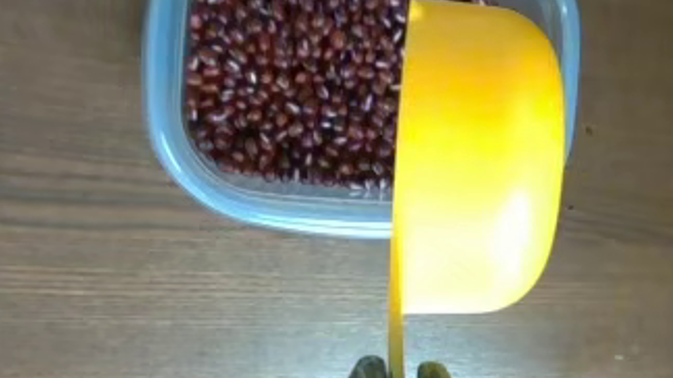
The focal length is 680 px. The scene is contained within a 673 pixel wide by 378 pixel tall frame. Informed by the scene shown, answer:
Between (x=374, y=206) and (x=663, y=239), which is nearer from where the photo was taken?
(x=374, y=206)

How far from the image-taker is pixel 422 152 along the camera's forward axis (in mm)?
99

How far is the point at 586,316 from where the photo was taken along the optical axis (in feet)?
1.193

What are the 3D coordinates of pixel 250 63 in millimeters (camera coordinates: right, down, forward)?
(-32, -48, 258)

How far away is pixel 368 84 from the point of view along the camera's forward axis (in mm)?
271

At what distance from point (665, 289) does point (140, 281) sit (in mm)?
285

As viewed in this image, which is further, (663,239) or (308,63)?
(663,239)

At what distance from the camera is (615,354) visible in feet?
1.218

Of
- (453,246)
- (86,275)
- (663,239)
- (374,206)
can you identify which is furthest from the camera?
(663,239)

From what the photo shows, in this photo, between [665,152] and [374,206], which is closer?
[374,206]

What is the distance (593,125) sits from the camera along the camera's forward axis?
353mm

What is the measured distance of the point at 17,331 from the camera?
0.291 meters

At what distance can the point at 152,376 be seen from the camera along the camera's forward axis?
307mm

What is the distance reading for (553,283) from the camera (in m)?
0.355

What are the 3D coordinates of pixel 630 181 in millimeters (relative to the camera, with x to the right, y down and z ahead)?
(165, -4, 363)

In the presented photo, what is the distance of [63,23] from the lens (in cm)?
28.3

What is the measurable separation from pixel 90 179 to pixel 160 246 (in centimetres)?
4.0

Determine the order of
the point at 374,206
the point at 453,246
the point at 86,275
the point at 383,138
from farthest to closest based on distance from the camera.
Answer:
the point at 86,275, the point at 383,138, the point at 374,206, the point at 453,246

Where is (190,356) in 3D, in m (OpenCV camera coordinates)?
(-0.063, 0.073, 0.310)

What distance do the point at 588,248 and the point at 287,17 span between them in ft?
0.689

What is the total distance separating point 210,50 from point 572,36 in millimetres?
139
